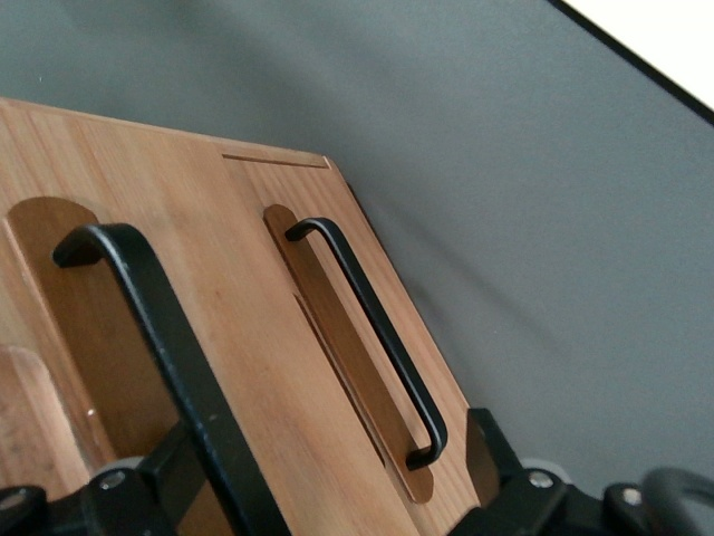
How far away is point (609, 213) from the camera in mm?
306

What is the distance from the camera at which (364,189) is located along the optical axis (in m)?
0.39

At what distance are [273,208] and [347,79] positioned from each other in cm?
17.4

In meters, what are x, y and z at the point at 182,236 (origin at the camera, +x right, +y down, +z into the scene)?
(-0.087, -0.016, 0.206)

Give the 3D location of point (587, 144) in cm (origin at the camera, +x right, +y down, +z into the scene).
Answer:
(16.2, -8.9, 30.7)

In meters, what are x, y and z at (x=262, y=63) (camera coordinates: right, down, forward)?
(-0.100, -0.206, 0.428)

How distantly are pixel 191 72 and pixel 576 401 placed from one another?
502 millimetres

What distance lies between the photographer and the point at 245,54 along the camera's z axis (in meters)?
0.44

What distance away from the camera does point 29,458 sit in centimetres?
12.1

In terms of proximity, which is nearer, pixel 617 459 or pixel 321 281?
pixel 321 281

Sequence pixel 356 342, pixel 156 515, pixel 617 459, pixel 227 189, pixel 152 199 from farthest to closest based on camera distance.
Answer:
pixel 617 459 → pixel 356 342 → pixel 227 189 → pixel 152 199 → pixel 156 515

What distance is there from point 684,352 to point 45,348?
0.36m

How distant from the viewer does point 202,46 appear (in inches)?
18.18

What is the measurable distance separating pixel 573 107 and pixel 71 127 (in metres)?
0.31

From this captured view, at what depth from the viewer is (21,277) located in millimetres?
139

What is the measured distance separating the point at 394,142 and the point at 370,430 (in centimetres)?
23.9

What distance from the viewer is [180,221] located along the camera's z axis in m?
0.21

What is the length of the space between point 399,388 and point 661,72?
27.3 centimetres

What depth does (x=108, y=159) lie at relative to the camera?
192 mm

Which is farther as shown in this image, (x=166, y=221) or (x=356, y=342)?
(x=356, y=342)

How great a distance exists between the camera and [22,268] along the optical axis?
13.9 cm

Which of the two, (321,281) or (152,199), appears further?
(321,281)

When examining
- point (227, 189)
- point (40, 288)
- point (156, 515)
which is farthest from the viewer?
point (227, 189)
